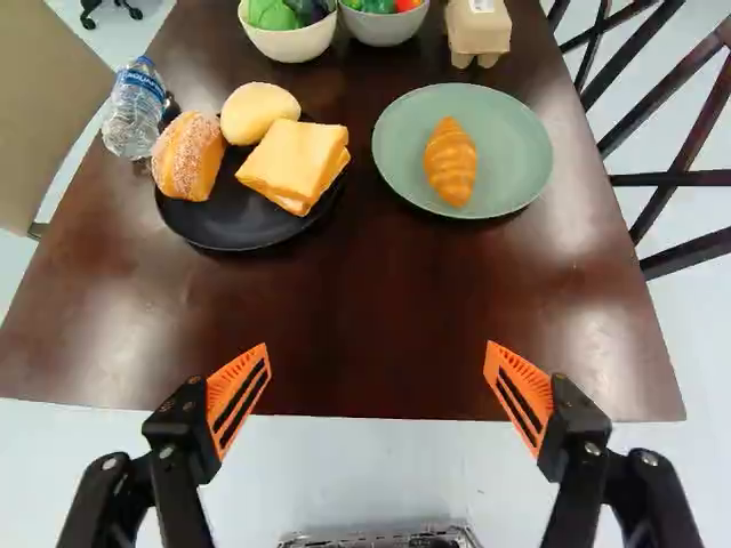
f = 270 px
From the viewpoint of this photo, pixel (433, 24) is 52 centimetres away.
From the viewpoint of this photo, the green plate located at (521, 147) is 39 centimetres away.
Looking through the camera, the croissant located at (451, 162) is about 34 centimetres away.
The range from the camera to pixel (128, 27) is 174 centimetres.
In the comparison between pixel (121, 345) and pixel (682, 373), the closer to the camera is pixel (121, 345).
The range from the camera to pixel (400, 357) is 30 centimetres.
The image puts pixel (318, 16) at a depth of 41 centimetres.
